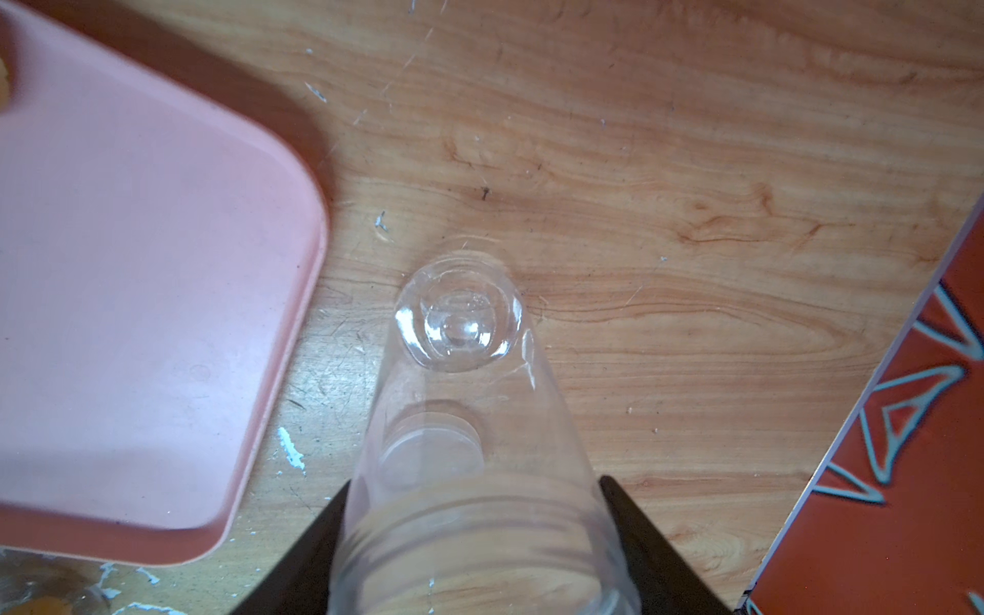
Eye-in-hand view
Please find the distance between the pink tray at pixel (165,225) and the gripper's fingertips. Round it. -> ~15 centimetres.
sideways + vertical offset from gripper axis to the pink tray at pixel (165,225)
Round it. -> Left by 13 centimetres; up by 5 centimetres.
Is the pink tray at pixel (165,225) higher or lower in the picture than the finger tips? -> Higher.
